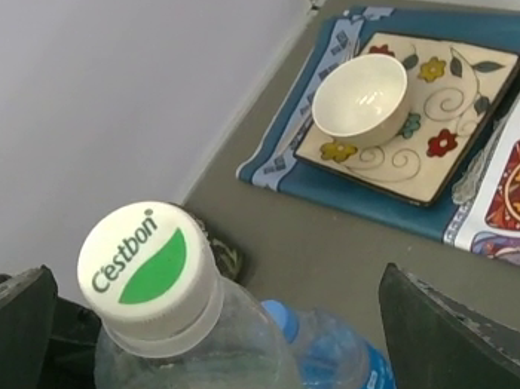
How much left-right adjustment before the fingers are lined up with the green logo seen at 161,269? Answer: left 0.012 meters
